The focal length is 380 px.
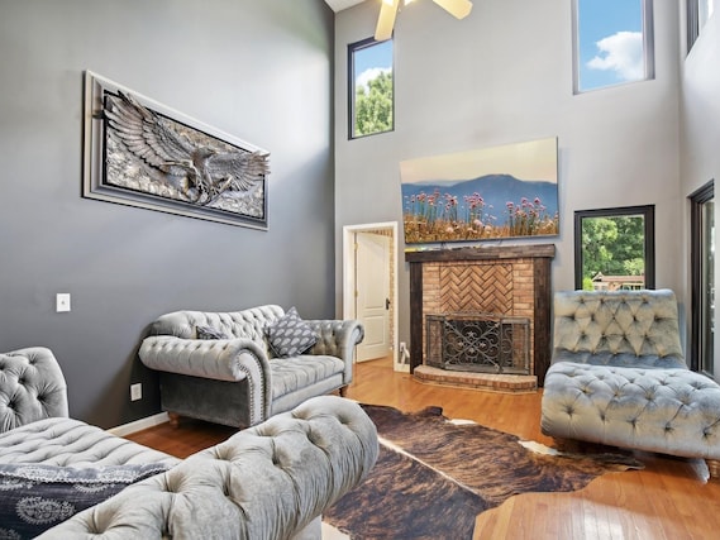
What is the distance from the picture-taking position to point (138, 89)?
3058 millimetres

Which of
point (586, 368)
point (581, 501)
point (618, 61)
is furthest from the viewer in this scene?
point (618, 61)

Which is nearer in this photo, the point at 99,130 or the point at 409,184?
the point at 99,130

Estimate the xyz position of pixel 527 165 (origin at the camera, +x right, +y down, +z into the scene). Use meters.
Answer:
(1.92, -1.21, 4.29)

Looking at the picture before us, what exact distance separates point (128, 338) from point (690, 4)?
5779 mm

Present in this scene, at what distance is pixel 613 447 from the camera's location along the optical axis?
2.54 metres

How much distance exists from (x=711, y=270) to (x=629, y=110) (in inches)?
72.6

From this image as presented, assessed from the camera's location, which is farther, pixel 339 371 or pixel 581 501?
pixel 339 371

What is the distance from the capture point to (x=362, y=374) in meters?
4.85

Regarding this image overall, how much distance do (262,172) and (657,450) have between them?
3.99 metres

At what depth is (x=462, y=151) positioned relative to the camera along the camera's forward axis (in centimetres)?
474

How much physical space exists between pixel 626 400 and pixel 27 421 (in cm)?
327

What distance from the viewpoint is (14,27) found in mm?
2402

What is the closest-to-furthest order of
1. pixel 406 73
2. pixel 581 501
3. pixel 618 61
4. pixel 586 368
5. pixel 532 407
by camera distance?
1. pixel 581 501
2. pixel 586 368
3. pixel 532 407
4. pixel 618 61
5. pixel 406 73

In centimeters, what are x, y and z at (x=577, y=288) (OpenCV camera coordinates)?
(240, 21, 410)

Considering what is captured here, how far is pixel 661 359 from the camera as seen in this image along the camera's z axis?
9.74 feet

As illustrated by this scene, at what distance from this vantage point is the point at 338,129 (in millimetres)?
5584

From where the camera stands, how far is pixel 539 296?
4.14 meters

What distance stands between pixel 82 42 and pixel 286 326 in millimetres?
2682

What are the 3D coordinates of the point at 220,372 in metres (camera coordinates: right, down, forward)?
(-0.92, 0.68, 2.55)

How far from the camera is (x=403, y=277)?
5.10 m

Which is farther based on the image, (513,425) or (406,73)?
(406,73)

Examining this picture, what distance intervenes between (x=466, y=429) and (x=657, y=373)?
1369mm
